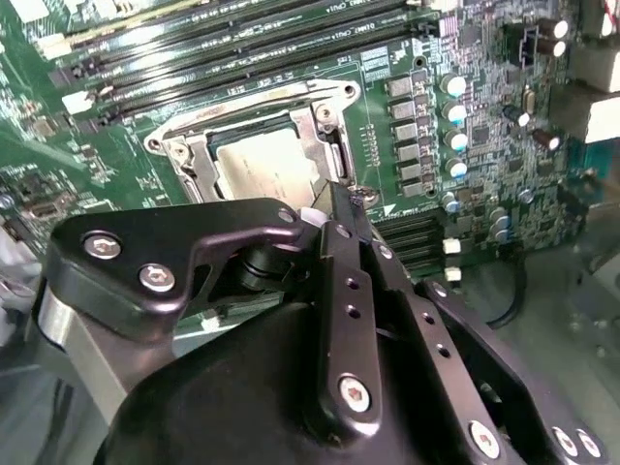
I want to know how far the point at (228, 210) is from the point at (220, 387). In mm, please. 51 millimetres
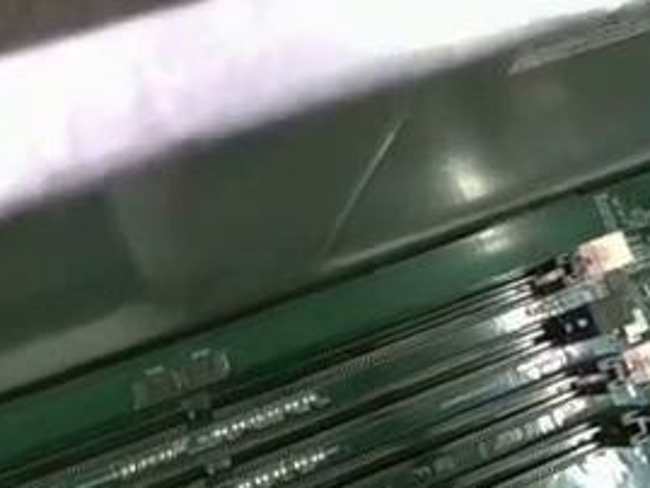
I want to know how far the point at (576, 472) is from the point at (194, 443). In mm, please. 71 millimetres
